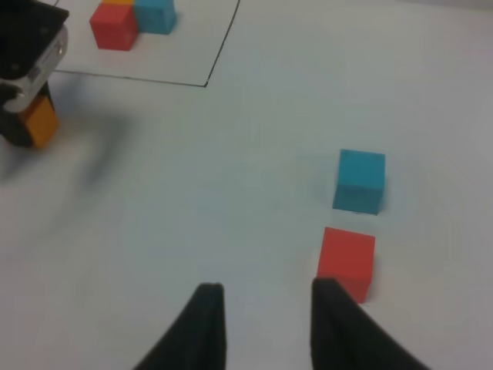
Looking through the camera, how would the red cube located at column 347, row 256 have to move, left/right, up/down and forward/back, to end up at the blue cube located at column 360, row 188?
Right by 2.2 centimeters, up by 5.2 centimeters, forward by 4.6 centimeters.
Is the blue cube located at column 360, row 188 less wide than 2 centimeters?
No.
